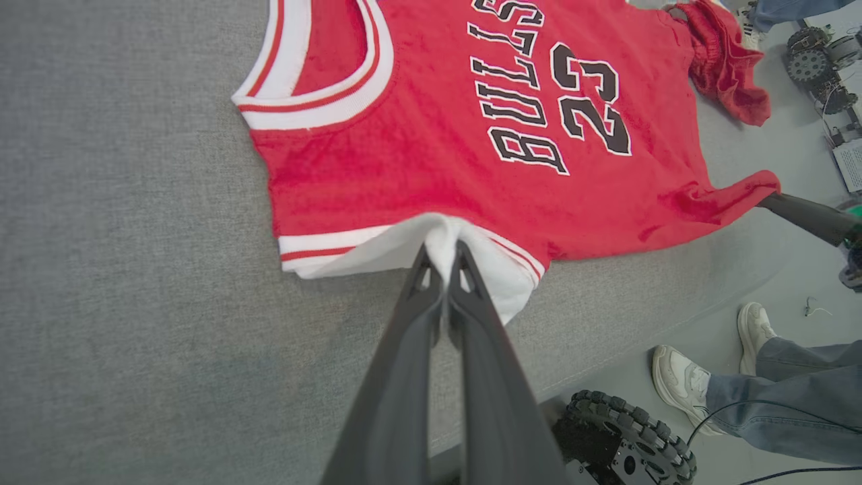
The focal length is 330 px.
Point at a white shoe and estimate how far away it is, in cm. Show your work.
Location: (681, 378)
Edges: (665, 401), (695, 364)
Size in the image = sqrt((695 - 665)**2 + (401 - 364)**2) = 48 px
Real size ~ 10.5 cm
Depth = focal length * real size / size in the image = 330 * 10.5 / 48 = 72.2 cm
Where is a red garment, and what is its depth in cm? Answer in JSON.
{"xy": [722, 65], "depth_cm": 36.2}
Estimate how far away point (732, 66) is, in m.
0.359
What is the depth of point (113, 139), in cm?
13.7
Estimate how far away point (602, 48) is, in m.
0.300
